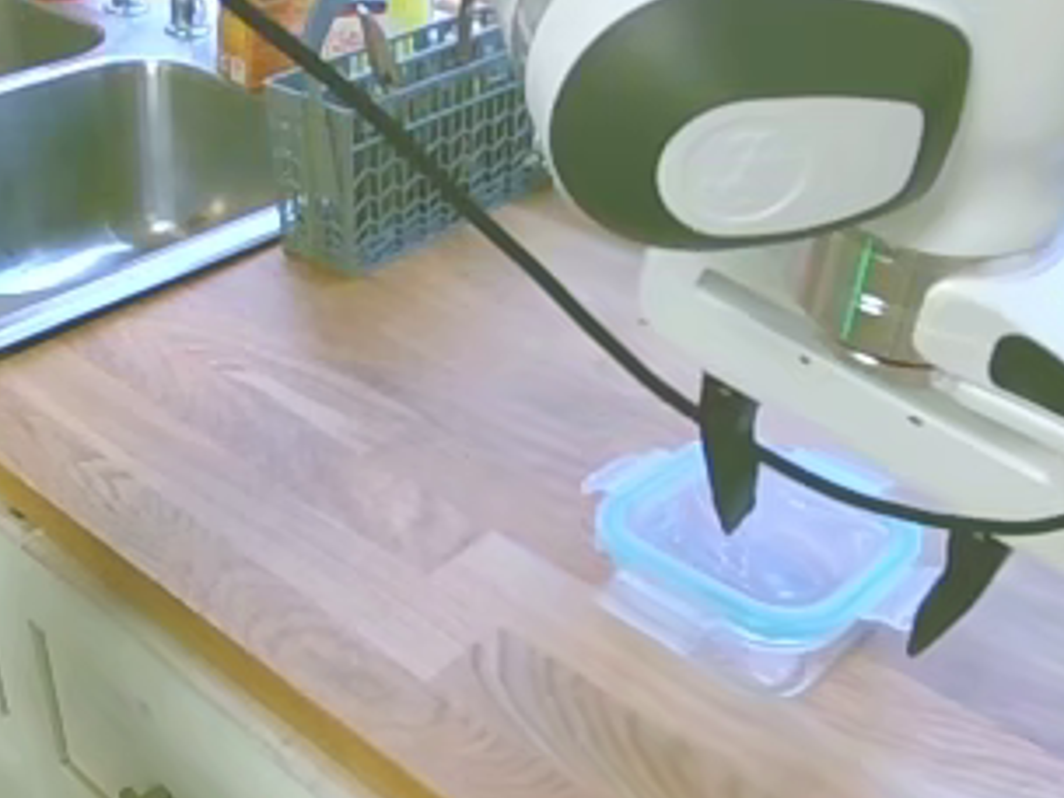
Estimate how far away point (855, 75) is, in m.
0.33
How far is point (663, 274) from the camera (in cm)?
52.1
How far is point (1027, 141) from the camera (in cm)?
37.2
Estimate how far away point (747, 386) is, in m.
0.52
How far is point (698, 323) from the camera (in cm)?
52.1
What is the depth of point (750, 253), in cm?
48.3
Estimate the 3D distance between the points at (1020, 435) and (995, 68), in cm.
14.4
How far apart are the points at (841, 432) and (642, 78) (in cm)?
21.5
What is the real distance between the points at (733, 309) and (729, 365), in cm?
2.7
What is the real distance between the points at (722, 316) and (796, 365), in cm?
3.3
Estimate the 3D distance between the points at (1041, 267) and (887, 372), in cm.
7.7
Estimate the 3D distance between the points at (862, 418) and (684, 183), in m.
0.18
